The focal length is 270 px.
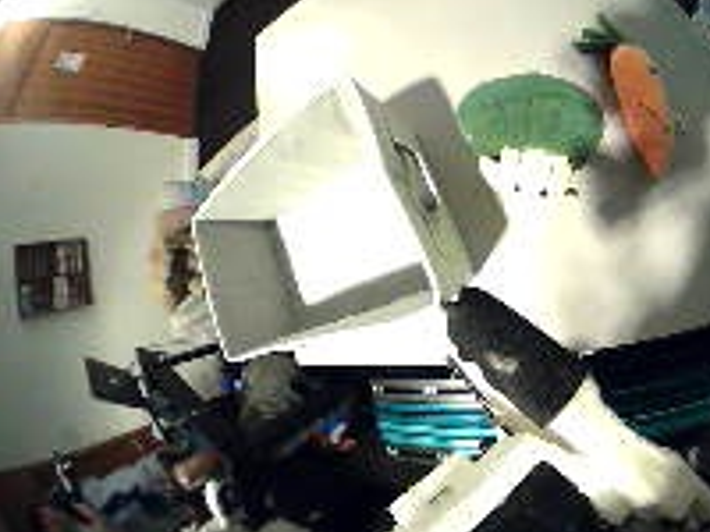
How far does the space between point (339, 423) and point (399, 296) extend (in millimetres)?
949

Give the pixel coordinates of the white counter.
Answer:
(654, 260)

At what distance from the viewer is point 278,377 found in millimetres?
1176

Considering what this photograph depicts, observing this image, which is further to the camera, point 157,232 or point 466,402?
point 157,232

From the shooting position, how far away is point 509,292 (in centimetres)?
29.2

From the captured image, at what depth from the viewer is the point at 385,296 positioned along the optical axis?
38.2 cm

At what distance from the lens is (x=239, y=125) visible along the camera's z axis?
6.553 ft

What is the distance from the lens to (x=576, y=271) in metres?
0.24

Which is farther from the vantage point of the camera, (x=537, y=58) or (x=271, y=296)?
(x=271, y=296)

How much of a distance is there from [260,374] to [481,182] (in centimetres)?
128.2

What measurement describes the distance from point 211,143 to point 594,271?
2916mm

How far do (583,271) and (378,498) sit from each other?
1641 mm

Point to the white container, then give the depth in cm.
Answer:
[339, 214], 42.1 cm

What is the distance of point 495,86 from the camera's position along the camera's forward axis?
0.21m

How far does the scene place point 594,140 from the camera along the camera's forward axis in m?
0.17

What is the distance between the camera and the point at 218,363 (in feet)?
7.77

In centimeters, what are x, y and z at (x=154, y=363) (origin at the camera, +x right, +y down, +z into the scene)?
(-100.0, 47.0, 110.5)

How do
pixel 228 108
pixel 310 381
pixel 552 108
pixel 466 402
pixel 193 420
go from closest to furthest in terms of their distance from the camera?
pixel 552 108
pixel 466 402
pixel 193 420
pixel 310 381
pixel 228 108

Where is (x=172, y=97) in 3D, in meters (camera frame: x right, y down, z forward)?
(-2.002, -1.788, 2.258)
